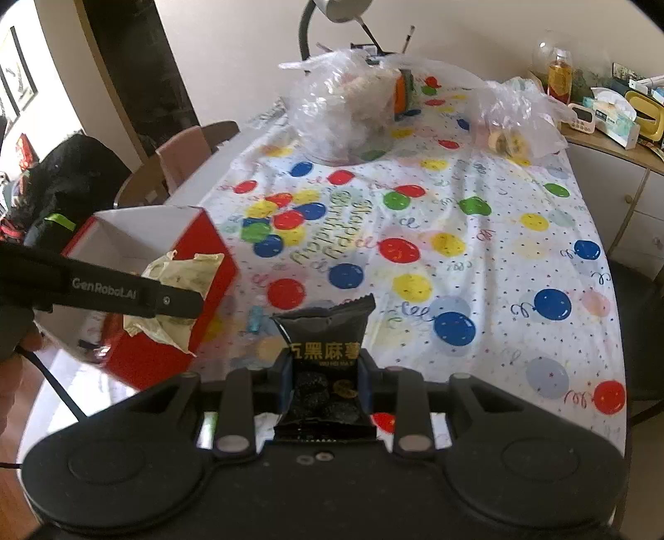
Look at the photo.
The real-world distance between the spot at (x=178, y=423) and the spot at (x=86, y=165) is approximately 81 inches.
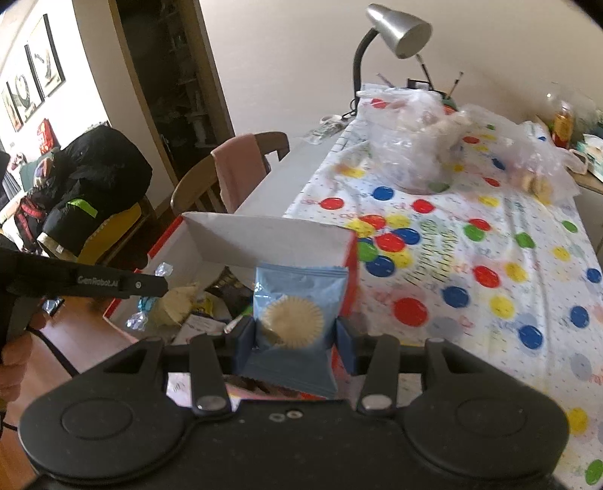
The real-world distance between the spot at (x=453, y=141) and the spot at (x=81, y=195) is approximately 69 inches.
